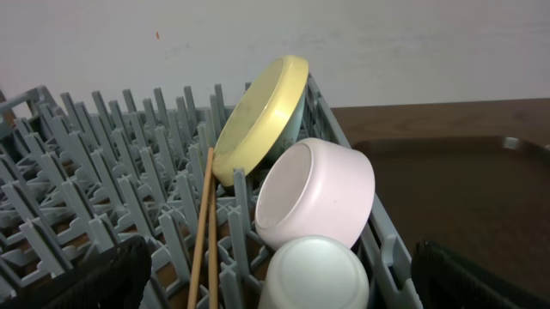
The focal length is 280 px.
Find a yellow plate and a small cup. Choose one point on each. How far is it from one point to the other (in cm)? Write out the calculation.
Yellow plate: pixel (266, 106), depth ≈ 27.0 cm
Small cup: pixel (315, 278), depth ≈ 15.4 cm
Gap in the image plane ≈ 11.9 cm
Depth gap = 27.0 − 15.4 = 11.6 cm
Straight-line distance = √(gap in the image plane² + depth gap²) = √(11.9² + 11.6²) = 16.6 cm
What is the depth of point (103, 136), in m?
0.463
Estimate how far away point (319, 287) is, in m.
0.150
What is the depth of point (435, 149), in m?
0.453
